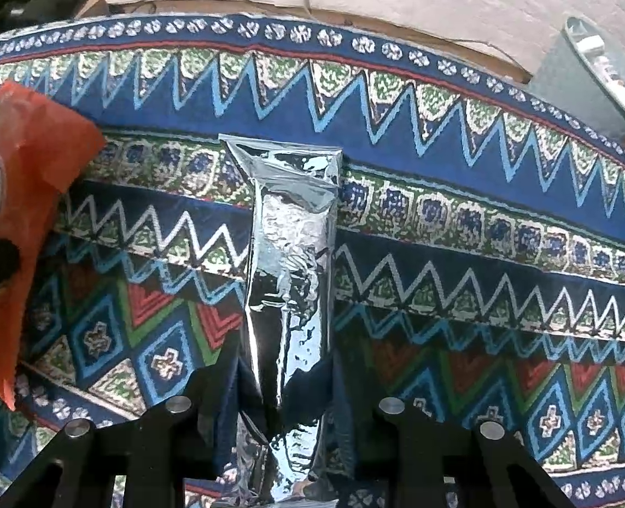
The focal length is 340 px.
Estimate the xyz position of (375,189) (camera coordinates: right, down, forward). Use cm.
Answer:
(2.7, -2.8, 14.2)

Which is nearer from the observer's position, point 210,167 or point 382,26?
point 210,167

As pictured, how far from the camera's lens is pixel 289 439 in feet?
0.292

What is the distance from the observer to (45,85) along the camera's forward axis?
0.465ft

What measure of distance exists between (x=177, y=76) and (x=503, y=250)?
0.578ft

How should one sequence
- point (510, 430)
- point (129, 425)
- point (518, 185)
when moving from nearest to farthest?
1. point (129, 425)
2. point (510, 430)
3. point (518, 185)

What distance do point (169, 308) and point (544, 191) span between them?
18.6cm

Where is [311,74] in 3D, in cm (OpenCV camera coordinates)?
(0.1, -8.4, 14.2)

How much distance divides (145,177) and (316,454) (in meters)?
0.135

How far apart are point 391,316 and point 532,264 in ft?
0.245

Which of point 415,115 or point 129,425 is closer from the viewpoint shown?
point 129,425

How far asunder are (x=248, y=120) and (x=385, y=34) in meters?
0.683

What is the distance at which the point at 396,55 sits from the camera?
14.0 cm

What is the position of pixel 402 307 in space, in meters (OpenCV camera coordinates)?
(0.037, 0.022, 0.134)

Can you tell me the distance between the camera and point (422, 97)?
0.461 feet

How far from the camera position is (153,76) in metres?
0.143

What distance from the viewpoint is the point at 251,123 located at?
0.143m

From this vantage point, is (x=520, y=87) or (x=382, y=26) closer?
(x=520, y=87)

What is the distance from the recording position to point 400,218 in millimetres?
141

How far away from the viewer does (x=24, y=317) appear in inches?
4.87

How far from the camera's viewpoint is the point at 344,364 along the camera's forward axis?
92 mm

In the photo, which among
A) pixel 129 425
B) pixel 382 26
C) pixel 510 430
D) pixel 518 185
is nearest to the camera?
pixel 129 425
